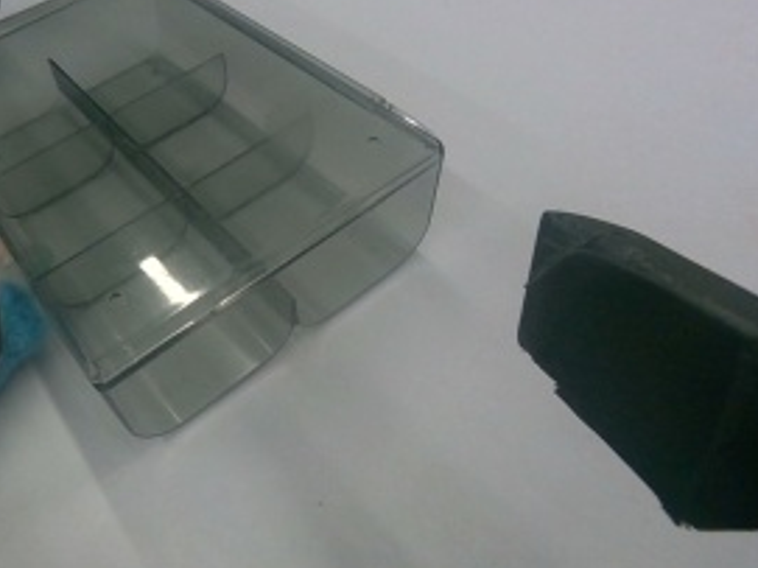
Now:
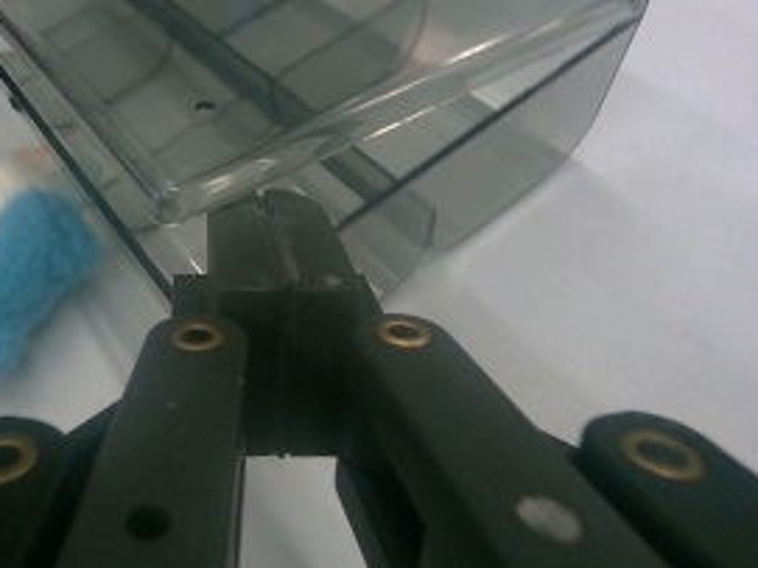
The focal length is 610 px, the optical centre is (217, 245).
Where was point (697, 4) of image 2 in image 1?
[524, 128]
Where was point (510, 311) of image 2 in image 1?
[361, 376]
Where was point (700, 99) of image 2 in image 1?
[517, 207]
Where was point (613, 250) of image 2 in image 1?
[441, 328]
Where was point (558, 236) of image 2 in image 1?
[402, 316]
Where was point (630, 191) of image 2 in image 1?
[458, 281]
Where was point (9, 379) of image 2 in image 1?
out of view
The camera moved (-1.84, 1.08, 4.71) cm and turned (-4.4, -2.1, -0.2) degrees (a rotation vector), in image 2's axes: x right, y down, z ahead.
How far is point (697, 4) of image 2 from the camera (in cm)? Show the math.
Match in image 1: (524, 128)
Lens distortion: small
Corrected for the turn = (524, 128) rotated by (4.4, 2.1, 0.2) degrees = (559, 77)
Parallax in x = 559 - 697 = -138 px
Pixels from centre = 559 - 217 = 342 px
Depth = (focal length * move right - pixels from centre * move ahead) / parallax = (610 * (-1.84) - 342 * 4.71) / (-138) = (-1122.4 - 1610.82) / (-138) = -2733.22 / (-138) = 19.8 cm
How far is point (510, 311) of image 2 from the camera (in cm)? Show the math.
Match in image 1: (361, 376)
Lens distortion: small
Corrected for the turn = (361, 376) rotated by (4.4, 2.1, 0.2) degrees = (382, 329)
Parallax in x = 382 - 510 = -128 px
Pixels from centre = 382 - 217 = 165 px
Depth = (focal length * move right - pixels from centre * move ahead) / parallax = (610 * (-1.84) - 165 * 4.71) / (-128) = (-1122.4 - 777.15) / (-128) = -1899.55 / (-128) = 14.8 cm
